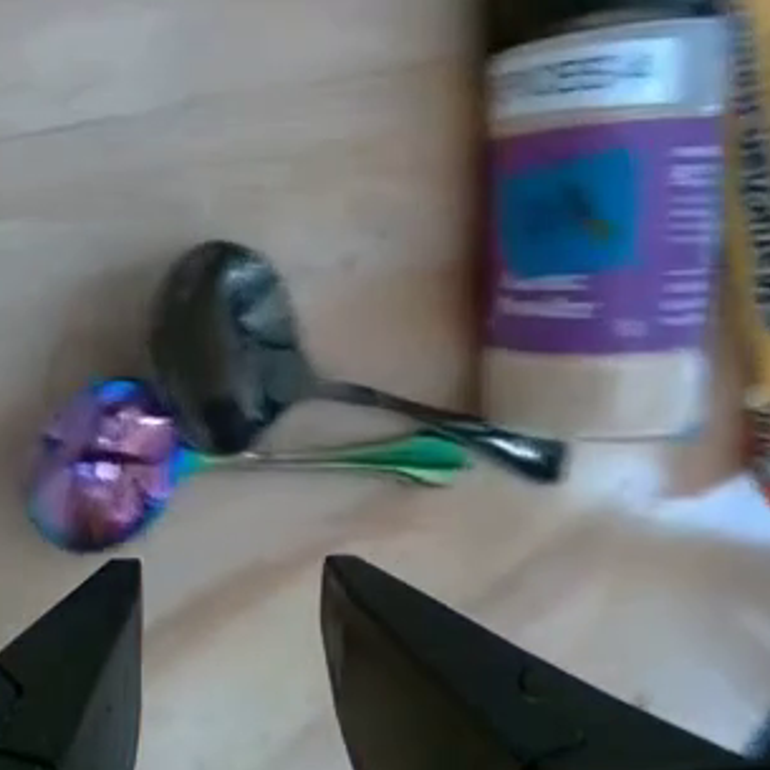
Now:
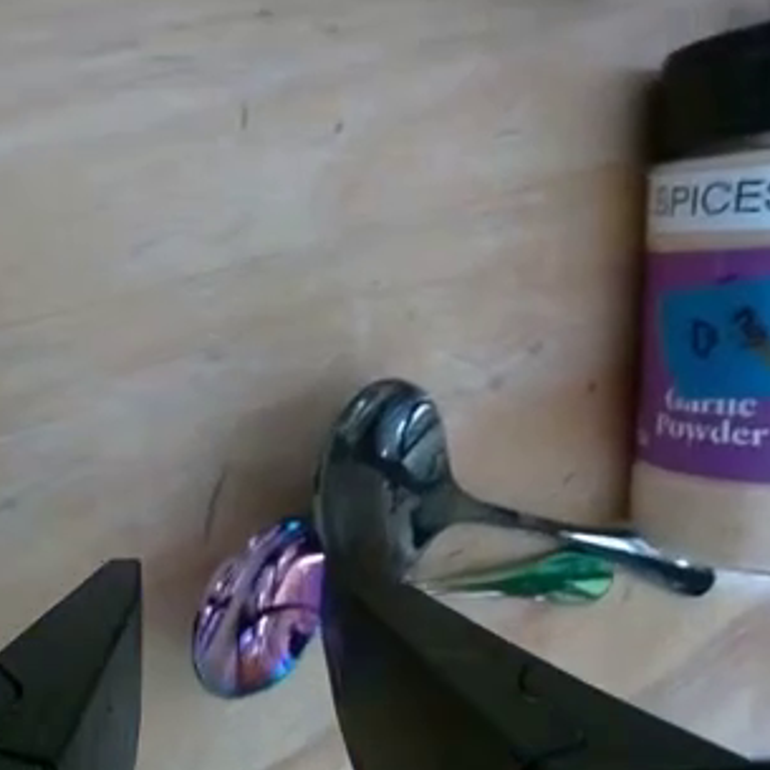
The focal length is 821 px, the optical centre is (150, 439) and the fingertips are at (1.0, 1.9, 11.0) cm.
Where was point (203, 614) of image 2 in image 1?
[36, 459]
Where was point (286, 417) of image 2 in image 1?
[127, 282]
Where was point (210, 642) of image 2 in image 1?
[45, 486]
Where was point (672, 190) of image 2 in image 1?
[508, 76]
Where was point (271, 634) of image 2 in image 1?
[116, 485]
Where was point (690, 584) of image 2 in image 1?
[545, 474]
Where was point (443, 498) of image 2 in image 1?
[294, 372]
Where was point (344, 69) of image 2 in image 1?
out of view
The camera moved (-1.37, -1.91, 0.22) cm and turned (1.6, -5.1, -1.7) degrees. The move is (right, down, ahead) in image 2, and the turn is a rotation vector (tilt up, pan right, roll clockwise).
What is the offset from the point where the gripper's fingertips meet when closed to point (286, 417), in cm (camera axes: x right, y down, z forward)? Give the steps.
In image 1: (127, 282)
Lens distortion: small
With the camera's turn undone = (127, 282) rotated by (-1.6, 5.1, 1.7) degrees = (204, 306)
Shift in y = 306 − 417 = -111 px
Pixels from centre = 306 − 439 = -133 px
Depth = (focal length × move down − pixels from centre × move ahead) ÷ shift = (821 × (-1.91) − (-133) × 0.22) ÷ (-111) = (-1568.11 − (-29.26)) ÷ (-111) = -1538.85 ÷ (-111) = 13.9 cm
Right of the camera = (x − centre x) × depth ÷ focal length = (286 − 150) × 13.9 ÷ 821 = 2.3 cm
Down from the camera = (y − centre y) × depth ÷ focal length = (417 − 439) × 13.9 ÷ 821 = -0.4 cm
Offset = (right, down, depth) − fingertips = (2.3, -0.4, 13.9) − (1.0, 1.9, 11.0) = (1.3, -2.3, 2.9) cm
Between the fingers? no
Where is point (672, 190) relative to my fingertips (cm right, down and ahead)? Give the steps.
In image 1: (508, 76)
Lens distortion: small
With the camera's turn undone = (508, 76) rotated by (-1.6, 5.1, 1.7) degrees = (605, 100)
Shift in y = 100 − 190 = -90 px
Pixels from centre = 100 − 439 = -339 px
Depth = (focal length × move down − pixels from centre × move ahead) ÷ shift = (821 × (-1.91) − (-339) × 0.22) ÷ (-90) = (-1568.11 − (-74.58)) ÷ (-90) = -1493.53 ÷ (-90) = 16.6 cm
Right of the camera ≈ 10.7 cm
Down from the camera ≈ -5.1 cm
Offset = (right, down, depth) − fingertips = (10.7, -5.1, 16.6) − (1.0, 1.9, 11.0) = (9.7, -7.0, 5.6) cm
Between the fingers? no
